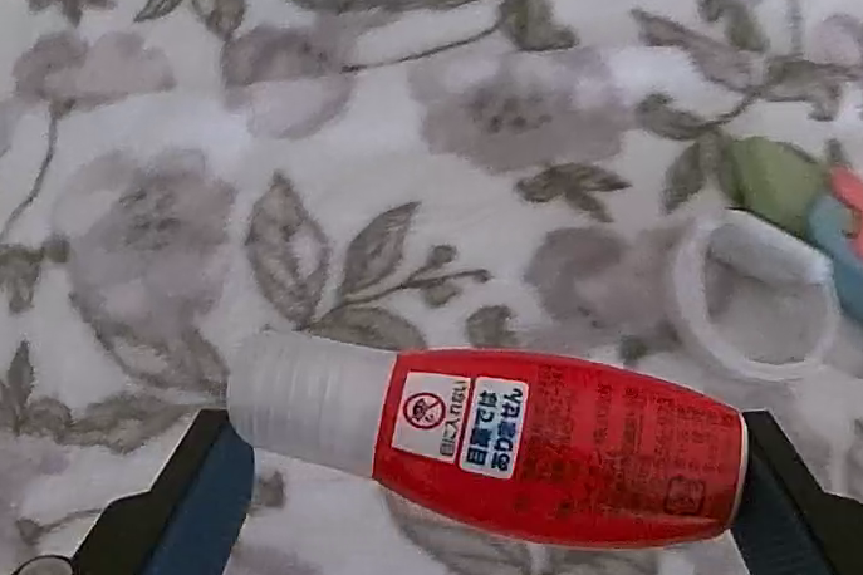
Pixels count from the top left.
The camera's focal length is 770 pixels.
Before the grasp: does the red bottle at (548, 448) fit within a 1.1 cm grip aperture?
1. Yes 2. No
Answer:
2
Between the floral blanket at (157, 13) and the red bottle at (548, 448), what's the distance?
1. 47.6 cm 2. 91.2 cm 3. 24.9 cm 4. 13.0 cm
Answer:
3
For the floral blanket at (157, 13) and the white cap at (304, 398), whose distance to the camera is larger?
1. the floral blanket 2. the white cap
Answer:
1
